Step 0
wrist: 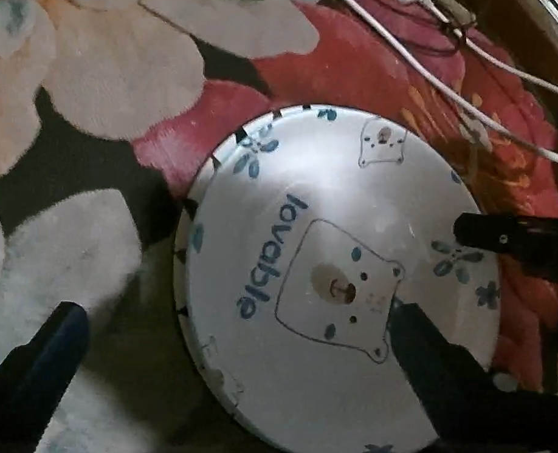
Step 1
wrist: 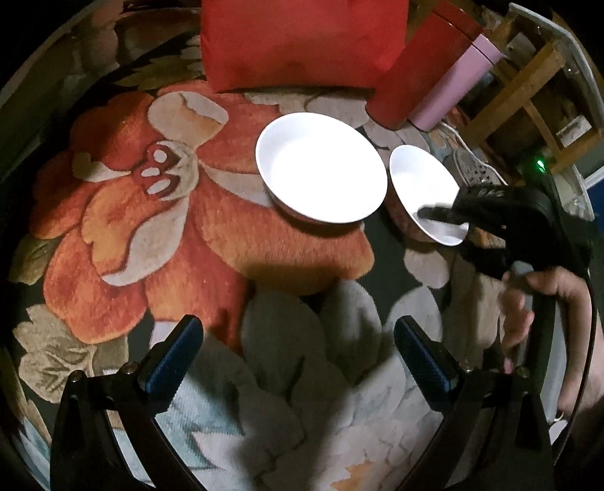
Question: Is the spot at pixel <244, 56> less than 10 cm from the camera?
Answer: no

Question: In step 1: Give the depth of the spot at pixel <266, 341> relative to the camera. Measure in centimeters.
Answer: 16.3 cm

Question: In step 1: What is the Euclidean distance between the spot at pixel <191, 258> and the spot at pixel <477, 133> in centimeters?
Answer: 53.5 cm

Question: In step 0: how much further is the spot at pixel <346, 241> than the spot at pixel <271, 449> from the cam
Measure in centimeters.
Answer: 3.5 cm

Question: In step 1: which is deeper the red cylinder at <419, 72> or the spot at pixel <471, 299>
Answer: the spot at pixel <471, 299>

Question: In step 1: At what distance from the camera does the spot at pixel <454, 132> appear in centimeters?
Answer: 33.9 cm

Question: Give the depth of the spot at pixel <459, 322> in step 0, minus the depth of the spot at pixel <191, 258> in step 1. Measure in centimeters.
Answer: 4.1 cm

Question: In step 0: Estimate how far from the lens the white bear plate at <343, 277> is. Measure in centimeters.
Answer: 20.0 cm

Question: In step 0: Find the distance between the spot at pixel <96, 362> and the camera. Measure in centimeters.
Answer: 15.8 cm

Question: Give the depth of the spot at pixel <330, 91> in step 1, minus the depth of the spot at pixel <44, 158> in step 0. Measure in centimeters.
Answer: 10.9 cm

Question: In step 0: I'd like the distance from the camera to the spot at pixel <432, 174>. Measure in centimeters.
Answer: 21.5 cm

